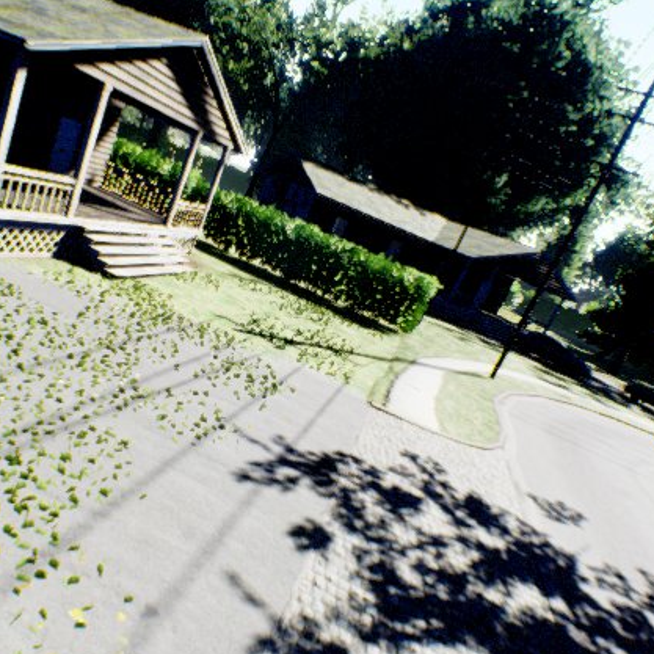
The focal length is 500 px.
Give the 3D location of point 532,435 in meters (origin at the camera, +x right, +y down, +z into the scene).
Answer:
(6.08, 3.26, 15.94)

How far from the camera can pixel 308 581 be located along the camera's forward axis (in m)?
5.62

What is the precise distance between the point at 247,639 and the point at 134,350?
5957 mm

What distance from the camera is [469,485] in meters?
10.1

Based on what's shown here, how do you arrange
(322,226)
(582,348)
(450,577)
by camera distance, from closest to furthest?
(450,577)
(322,226)
(582,348)

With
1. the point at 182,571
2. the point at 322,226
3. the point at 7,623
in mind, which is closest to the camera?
the point at 7,623

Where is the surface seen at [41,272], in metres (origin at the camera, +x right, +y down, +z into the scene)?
(-6.62, -1.27, 10.94)

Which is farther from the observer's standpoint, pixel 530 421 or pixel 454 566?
pixel 530 421

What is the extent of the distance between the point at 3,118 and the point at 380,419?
10036 millimetres

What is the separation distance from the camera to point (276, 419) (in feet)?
30.0

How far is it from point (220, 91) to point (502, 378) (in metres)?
16.0

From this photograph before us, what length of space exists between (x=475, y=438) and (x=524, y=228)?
74.2 metres

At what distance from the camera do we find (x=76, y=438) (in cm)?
605

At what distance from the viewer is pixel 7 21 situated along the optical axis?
8.99 m

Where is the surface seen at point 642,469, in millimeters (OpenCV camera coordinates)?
(10131, 4644, 17628)

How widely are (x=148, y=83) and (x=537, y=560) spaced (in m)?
13.7

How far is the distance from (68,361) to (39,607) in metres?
4.62

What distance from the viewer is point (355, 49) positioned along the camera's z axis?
4608cm

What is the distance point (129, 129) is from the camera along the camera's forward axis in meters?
70.4

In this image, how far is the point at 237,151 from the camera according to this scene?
19.2 metres

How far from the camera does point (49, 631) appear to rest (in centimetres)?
375

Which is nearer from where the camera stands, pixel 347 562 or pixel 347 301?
pixel 347 562

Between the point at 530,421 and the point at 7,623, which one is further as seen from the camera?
the point at 530,421
